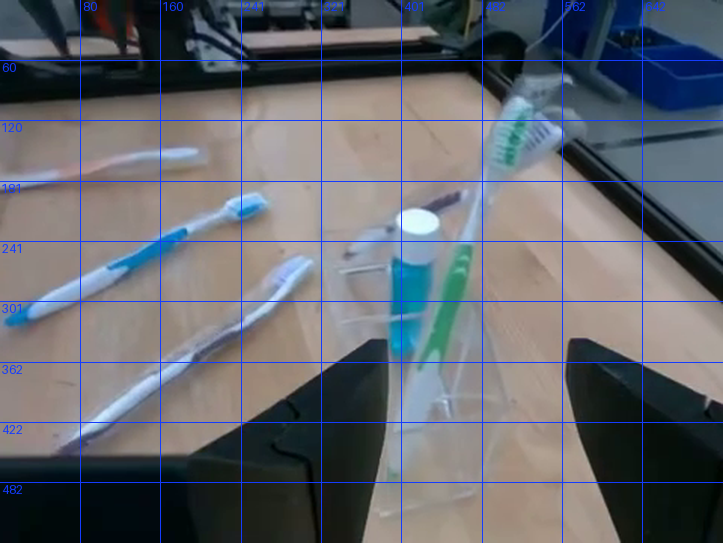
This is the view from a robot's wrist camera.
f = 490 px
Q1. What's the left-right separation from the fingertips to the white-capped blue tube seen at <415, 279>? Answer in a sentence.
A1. The horizontal offset in the image from the tool tip to the white-capped blue tube seen at <415, 279> is 1.9 cm left.

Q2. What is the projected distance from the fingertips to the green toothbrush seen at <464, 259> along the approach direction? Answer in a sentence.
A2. Along the gripper's pointing direction, the green toothbrush seen at <464, 259> lies ahead of the fingertips by 10.5 cm.

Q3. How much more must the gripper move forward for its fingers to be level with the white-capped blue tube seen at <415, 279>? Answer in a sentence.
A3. The gripper's remaining advance to be level with the white-capped blue tube seen at <415, 279> is 13.9 cm.

